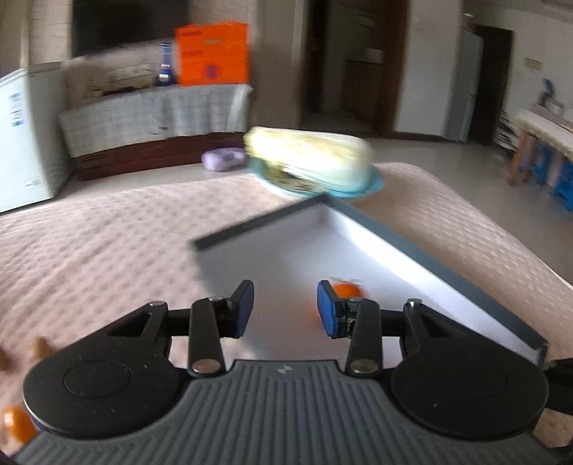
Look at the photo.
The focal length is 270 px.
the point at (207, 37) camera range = 1.182 m.
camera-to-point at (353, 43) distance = 2.854 m.
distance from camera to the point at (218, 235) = 0.243 m.
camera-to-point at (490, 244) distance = 0.313 m.
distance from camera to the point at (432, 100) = 2.342 m.
